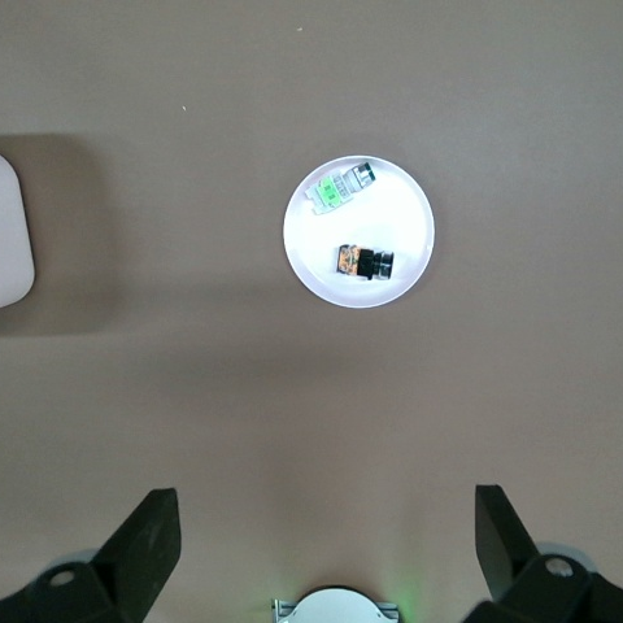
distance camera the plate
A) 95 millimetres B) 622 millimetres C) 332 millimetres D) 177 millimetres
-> B
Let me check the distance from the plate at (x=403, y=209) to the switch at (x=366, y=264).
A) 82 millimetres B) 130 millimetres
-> A
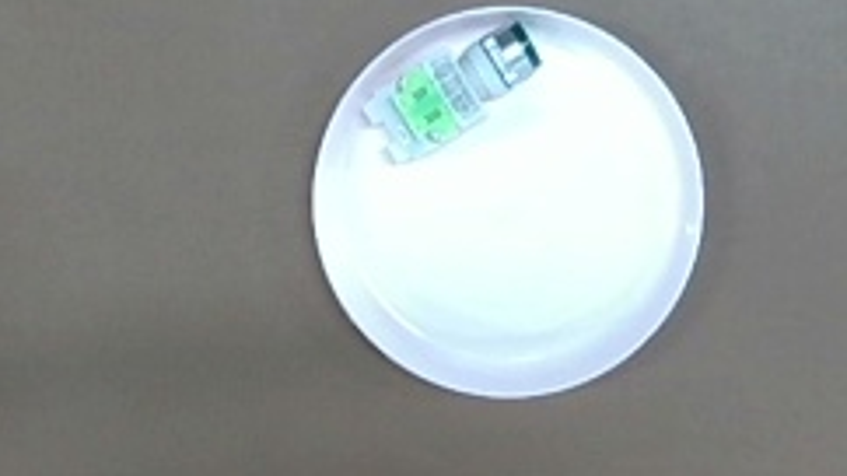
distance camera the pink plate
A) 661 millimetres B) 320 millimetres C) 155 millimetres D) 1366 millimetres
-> A
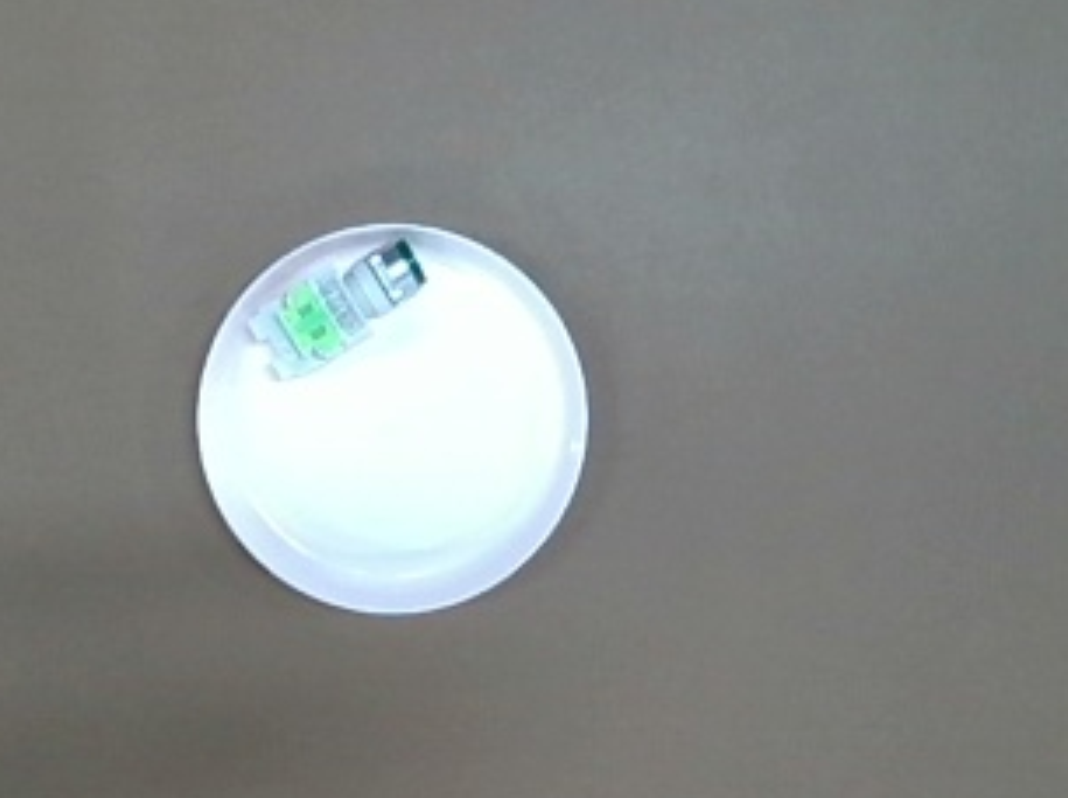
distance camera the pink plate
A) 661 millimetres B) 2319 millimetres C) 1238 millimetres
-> A
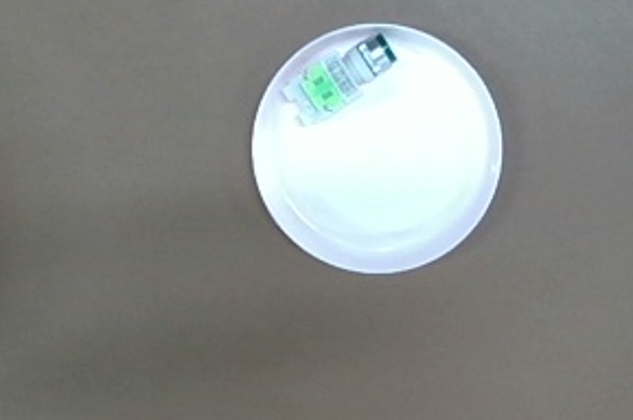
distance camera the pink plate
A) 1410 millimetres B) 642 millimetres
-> B
